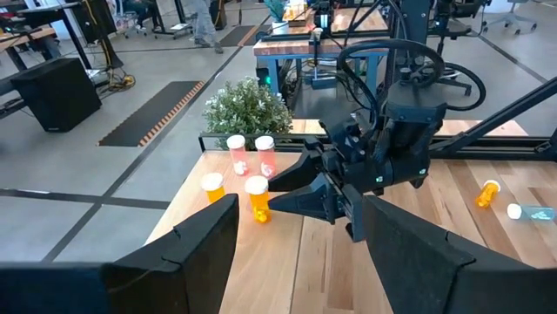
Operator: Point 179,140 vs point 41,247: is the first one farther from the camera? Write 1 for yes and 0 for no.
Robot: 1
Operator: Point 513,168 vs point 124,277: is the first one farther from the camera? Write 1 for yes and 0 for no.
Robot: 1
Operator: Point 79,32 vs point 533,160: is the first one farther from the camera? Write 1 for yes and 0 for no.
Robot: 1
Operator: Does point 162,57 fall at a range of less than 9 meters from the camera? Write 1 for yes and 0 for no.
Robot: 1
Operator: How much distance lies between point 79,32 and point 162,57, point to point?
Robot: About 1.09 meters, straight-line.
